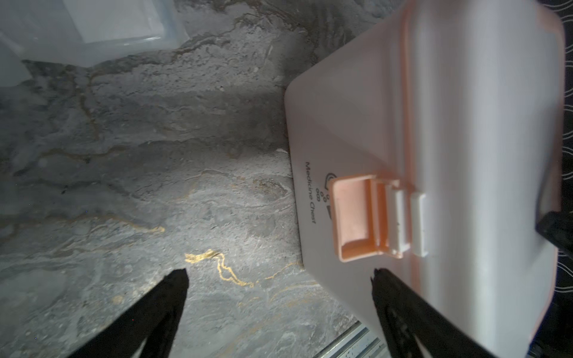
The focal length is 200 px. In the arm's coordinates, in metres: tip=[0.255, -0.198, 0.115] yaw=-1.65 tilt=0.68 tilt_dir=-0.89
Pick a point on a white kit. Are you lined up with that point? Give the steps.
White kit: at (464, 124)
Going straight down, the gripper lands at: (225, 225)
Offset right in the image ≈ 0.064 m
Offset up in the image ≈ 0.067 m
Image right, in the arm's axes = (cos(yaw), sin(yaw)) = (cos(-1.65), sin(-1.65)) = (-0.079, -0.997)
Image up, in the arm's axes = (-sin(yaw), cos(yaw)) = (0.997, -0.079)
Move = offset right * image right + offset up * image up = 0.064 * (-0.079, -0.997) + 0.067 * (0.997, -0.079) = (0.062, -0.069) m
Goal = tip + move = (0.255, -0.198) + (0.062, -0.069) = (0.317, -0.267) m
Distance to move = sqrt(0.062^2 + (-0.069)^2) = 0.093 m
Lined up (within 0.02 m)? 0.093 >= 0.02, so no
